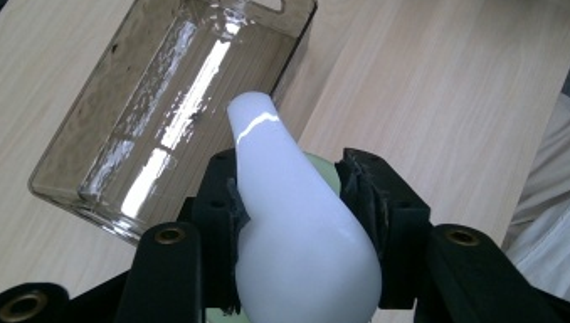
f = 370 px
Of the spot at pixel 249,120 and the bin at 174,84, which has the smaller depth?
spot at pixel 249,120
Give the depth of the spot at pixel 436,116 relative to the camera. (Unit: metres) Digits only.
0.390
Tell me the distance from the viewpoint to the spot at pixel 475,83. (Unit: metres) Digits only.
0.399
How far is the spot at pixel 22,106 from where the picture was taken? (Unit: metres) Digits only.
0.379
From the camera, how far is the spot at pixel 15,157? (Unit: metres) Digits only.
0.368
